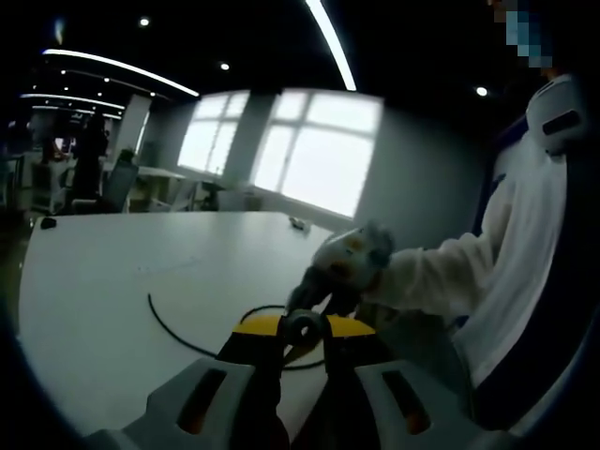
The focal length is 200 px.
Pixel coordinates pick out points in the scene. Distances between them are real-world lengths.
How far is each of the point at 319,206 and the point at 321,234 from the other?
2.823 feet

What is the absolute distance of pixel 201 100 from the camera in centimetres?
323.9

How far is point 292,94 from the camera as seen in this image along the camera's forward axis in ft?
8.498

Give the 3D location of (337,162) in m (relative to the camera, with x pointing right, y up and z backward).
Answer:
(0.457, 0.840, -2.476)

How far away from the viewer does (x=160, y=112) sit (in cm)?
378.4

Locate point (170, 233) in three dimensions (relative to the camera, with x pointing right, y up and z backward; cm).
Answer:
(-62.0, -3.3, -77.6)

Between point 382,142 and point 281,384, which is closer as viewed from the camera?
point 281,384

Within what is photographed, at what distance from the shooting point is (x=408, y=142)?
2.061 m

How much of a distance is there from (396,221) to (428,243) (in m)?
0.513

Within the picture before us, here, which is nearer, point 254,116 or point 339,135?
point 339,135

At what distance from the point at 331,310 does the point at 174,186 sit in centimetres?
341.8

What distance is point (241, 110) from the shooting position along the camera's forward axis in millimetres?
2900

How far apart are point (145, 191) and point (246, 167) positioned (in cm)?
230.9

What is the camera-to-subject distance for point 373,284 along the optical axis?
0.908 ft

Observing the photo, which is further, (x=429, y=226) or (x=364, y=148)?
(x=364, y=148)

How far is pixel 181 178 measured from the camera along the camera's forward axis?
9.169 ft

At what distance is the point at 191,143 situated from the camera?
338.3 cm

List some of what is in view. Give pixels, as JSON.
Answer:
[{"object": "small round grey cable gland", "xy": [302, 326]}]
